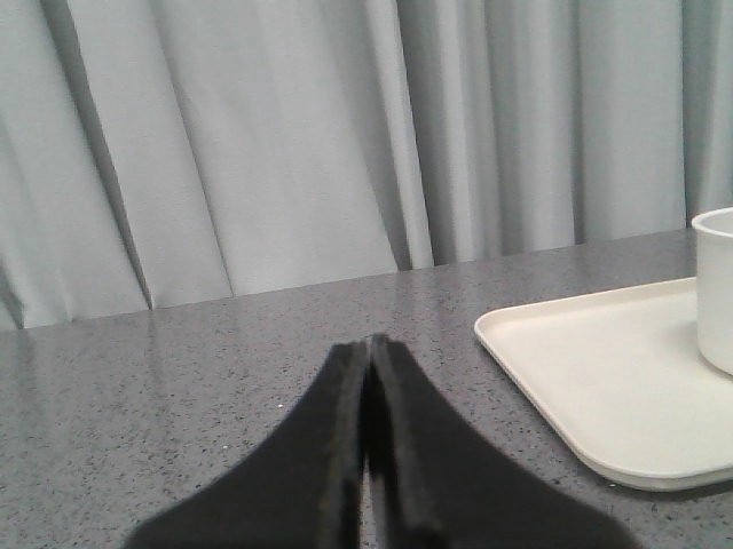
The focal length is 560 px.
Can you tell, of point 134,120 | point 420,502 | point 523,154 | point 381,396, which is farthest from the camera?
point 523,154

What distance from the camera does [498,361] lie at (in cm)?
37.0

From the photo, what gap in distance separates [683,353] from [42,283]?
603 mm

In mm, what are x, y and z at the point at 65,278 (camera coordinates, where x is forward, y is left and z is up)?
(600, 320, -31)

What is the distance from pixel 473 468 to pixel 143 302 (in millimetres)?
612

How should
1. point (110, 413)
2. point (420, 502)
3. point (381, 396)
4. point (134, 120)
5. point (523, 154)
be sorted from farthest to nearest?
point (523, 154)
point (134, 120)
point (110, 413)
point (381, 396)
point (420, 502)

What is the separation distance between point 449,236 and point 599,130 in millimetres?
217

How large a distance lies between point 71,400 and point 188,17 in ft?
1.276

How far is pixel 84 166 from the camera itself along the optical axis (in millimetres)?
578

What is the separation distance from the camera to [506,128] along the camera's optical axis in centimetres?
66.4

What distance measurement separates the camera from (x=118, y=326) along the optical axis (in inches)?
22.71

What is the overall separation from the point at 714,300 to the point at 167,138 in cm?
49.3

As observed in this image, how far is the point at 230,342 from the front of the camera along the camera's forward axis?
49.8 centimetres

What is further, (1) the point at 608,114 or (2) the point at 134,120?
(1) the point at 608,114

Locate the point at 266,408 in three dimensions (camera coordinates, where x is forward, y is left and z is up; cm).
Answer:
(37.2, 6.7, -10.6)

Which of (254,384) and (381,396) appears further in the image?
(254,384)

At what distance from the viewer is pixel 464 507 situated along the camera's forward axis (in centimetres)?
6.2

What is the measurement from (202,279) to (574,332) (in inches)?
15.49

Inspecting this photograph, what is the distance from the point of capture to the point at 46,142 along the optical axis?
562 mm

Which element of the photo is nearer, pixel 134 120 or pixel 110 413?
pixel 110 413

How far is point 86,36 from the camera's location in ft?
1.760

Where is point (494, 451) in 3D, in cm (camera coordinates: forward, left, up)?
(7.5, -1.7, -2.7)

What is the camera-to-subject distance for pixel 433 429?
0.081 metres
